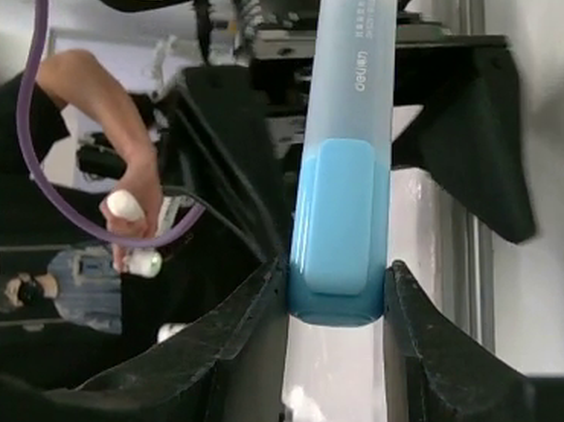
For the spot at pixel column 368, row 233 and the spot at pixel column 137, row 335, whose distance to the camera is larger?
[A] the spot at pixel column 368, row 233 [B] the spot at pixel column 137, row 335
B
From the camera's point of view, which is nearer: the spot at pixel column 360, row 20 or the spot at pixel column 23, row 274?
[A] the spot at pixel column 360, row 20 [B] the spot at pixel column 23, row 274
A
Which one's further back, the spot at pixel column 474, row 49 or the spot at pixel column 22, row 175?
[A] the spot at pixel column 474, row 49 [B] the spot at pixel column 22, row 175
B
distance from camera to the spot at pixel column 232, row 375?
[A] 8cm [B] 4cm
A
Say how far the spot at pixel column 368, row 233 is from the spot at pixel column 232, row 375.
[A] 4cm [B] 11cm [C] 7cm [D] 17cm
C
